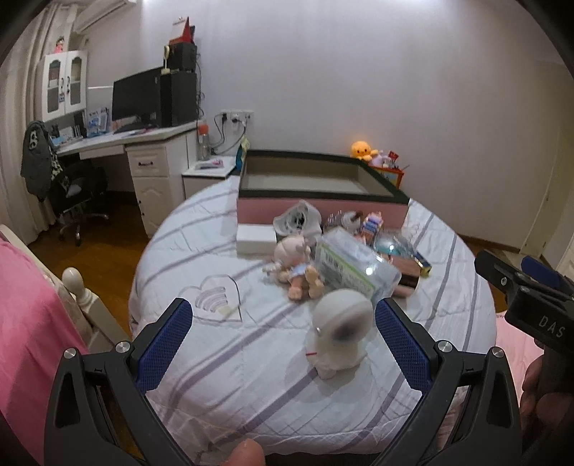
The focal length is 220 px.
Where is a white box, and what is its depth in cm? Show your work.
Location: (255, 238)
Endpoints: (255, 256), (257, 224)
Size in the image = √((257 - 255)² + (256 - 224)²) = 32 px
Real size ≈ 4.3 cm
Distance from the camera = focal length × real size / size in the image = 220 × 4.3 / 32 = 29.6 cm
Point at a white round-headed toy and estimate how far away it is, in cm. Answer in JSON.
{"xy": [340, 332], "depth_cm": 13.8}
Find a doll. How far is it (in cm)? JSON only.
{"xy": [297, 265], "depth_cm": 23.8}
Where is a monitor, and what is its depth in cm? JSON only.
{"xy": [136, 97], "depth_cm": 114.1}
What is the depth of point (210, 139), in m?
1.481
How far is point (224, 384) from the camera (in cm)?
14.0
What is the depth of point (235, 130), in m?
1.432
